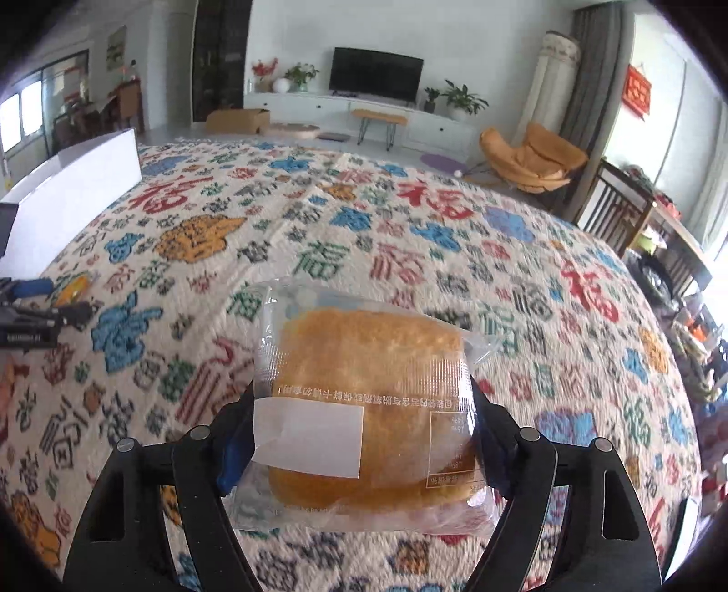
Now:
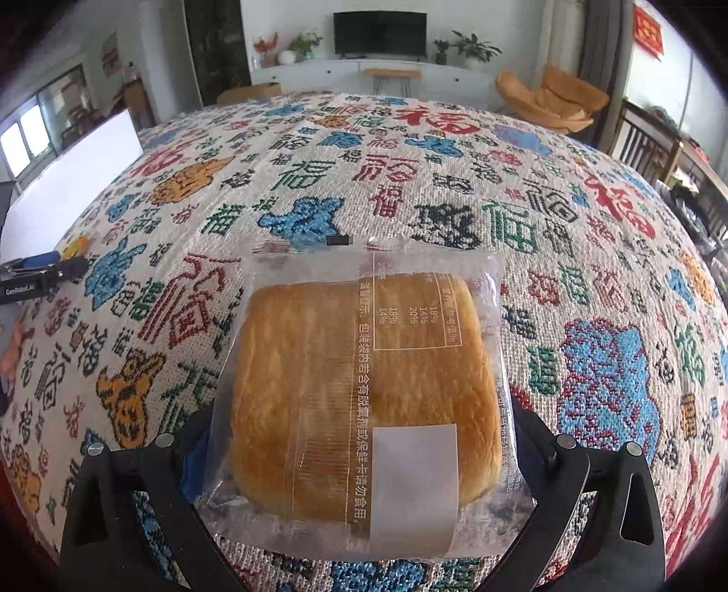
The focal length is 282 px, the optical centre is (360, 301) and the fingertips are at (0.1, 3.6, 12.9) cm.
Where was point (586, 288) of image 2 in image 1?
[553, 383]
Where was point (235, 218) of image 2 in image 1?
[260, 303]
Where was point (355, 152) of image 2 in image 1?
[367, 239]
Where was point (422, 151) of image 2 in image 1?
[426, 244]
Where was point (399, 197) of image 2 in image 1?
[411, 302]
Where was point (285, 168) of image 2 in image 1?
[302, 247]
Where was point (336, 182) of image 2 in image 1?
[354, 278]
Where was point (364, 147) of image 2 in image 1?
[374, 233]
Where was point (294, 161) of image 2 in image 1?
[309, 240]
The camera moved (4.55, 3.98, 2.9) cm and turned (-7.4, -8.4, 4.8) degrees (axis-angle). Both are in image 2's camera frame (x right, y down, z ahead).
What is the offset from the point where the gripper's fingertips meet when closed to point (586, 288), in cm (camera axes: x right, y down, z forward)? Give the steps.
Same point in image 1: (553, 383)
Lens distortion: too large to triangulate
Depth by eye: about 14.1 cm
Right of the camera: about 14.9 cm
Down from the camera: about -0.9 cm
Offset = (right, down, depth) - fingertips = (14.9, -0.9, 14.1) - (0.1, 3.6, 12.9) = (14.8, -4.5, 1.2) cm
If I closed now, would that point be between the fingertips? no
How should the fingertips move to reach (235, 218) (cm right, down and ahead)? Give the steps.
Same point in image 1: (260, 303)
Lens distortion: too large to triangulate
Depth by eye: about 18.5 cm
Right of the camera: about -9.1 cm
Down from the camera: about -6.0 cm
Offset = (right, down, depth) - fingertips = (-9.1, -6.0, 18.5) - (0.1, 3.6, 12.9) = (-9.2, -9.6, 5.6) cm
If I closed now, would that point be between the fingertips? no
